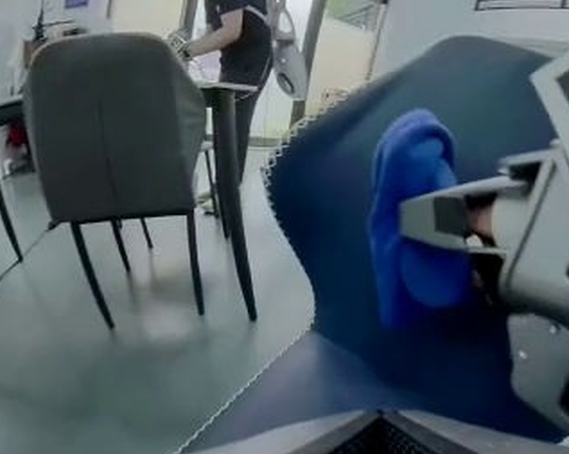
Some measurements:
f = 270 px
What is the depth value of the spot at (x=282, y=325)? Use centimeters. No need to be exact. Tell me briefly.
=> Looks like 91 centimeters.
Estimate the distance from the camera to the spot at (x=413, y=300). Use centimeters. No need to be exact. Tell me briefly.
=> Close to 18 centimeters.
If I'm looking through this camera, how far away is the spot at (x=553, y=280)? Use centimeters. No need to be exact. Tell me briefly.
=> Looks like 6 centimeters.
